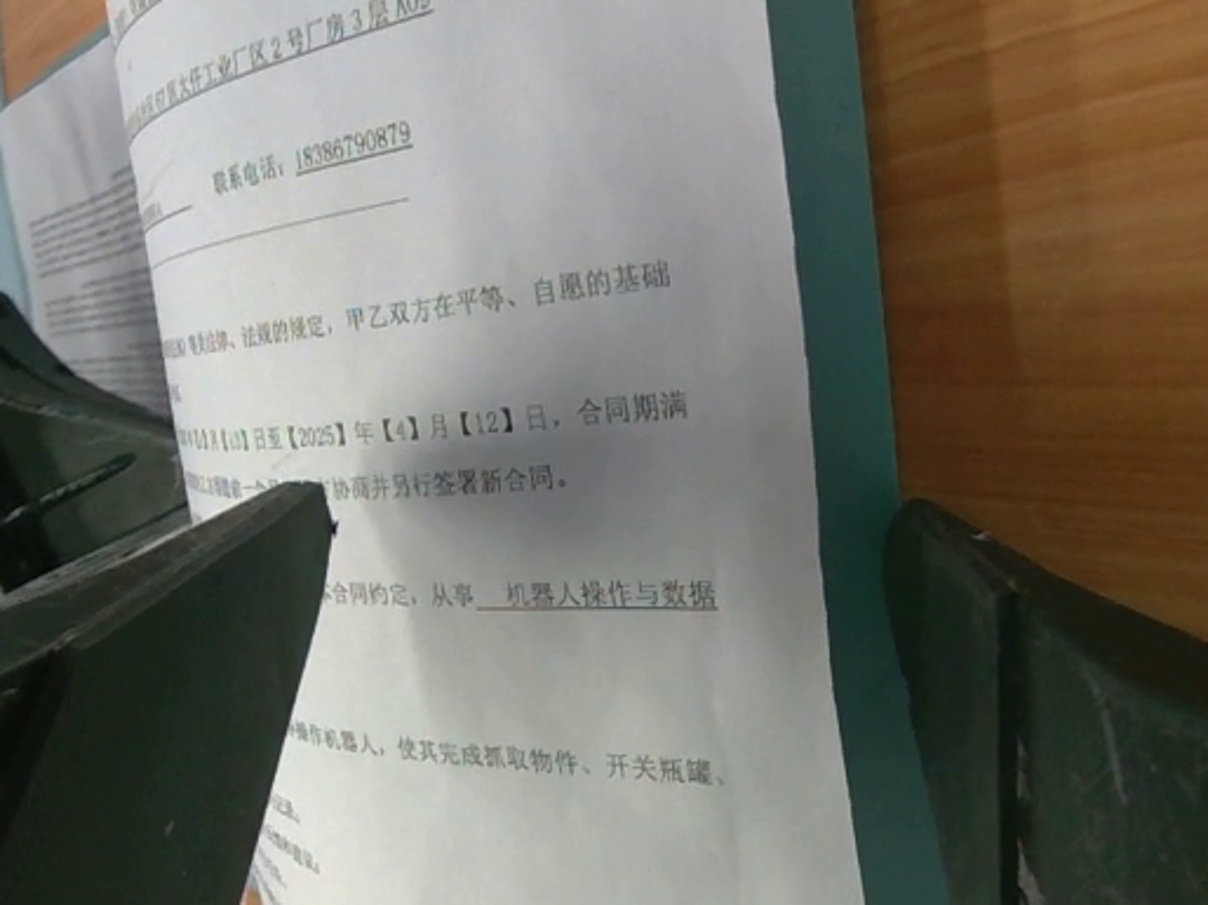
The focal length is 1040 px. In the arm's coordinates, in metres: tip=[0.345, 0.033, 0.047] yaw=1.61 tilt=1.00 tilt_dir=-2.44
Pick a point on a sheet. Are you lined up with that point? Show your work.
Sheet: pixel (447, 83)
Spot straight below the gripper: (718, 481)
Gap right in the image ≈ -0.044 m
Gap up in the image ≈ 0.064 m
Image right, in the arm's axes = (cos(yaw), sin(yaw)) = (cos(1.61), sin(1.61)) = (-0.039, 0.999)
Image up, in the arm's axes = (-sin(yaw), cos(yaw)) = (-0.999, -0.039)
Move = gap right · image right + gap up · image up = -0.044 · (-0.039, 0.999) + 0.064 · (-0.999, -0.039) = (-0.062, -0.046) m
Target = tip + move = (0.345, 0.033) + (-0.062, -0.046) = (0.283, -0.013) m
Distance to move = √((-0.062)² + (-0.046)²) = 0.077 m
Lined up (within 0.02 m)? 0.077 ≥ 0.02, so no
